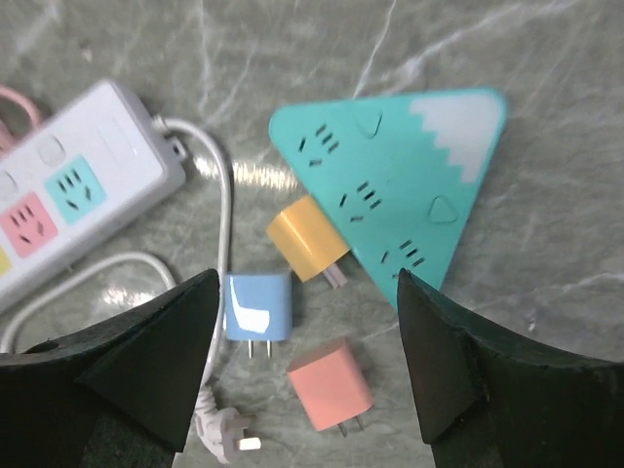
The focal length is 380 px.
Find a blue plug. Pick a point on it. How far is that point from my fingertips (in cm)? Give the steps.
Where the fingertips would meet: at (305, 279), depth ≈ 14.9 cm
Blue plug: at (258, 297), depth ≈ 24.1 cm
Ahead = object depth − fingertip depth = 24.1 − 14.9 = 9.2 cm
Right of the fingertips ≈ -3.3 cm
Down from the fingertips ≈ 2.3 cm
Total distance = √(ahead² + right² + down²) = √(9.2² + (-3.3)² + 2.3²) = 10.0 cm
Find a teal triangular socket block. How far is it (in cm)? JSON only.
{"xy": [393, 166], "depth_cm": 21.8}
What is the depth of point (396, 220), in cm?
22.2
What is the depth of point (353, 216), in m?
0.228
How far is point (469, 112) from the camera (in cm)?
20.4
